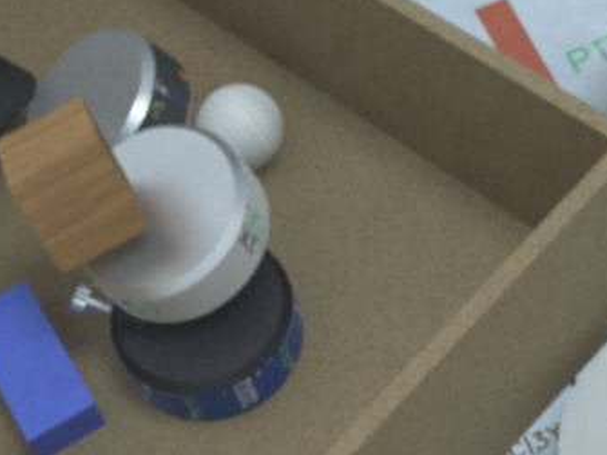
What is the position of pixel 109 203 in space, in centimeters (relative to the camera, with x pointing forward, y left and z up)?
(79.1, 8.1, 1.0)

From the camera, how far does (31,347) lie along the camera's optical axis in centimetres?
87.2

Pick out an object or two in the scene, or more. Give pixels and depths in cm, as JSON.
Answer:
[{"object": "ball", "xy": [243, 122], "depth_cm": 89.6}, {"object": "block", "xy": [33, 372], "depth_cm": 86.4}, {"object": "can", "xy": [218, 350], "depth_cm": 83.6}]

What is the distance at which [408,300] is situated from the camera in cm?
87.3

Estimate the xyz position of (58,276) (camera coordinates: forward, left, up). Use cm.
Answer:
(91.6, 11.9, -2.4)

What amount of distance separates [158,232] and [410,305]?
128 mm

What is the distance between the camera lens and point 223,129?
89.7cm

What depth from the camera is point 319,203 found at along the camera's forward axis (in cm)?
91.1

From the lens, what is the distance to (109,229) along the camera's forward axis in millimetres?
797

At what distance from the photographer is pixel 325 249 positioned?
89.7 cm

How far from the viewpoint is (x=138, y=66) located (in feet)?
2.93

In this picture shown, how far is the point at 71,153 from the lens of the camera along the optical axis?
77.4cm
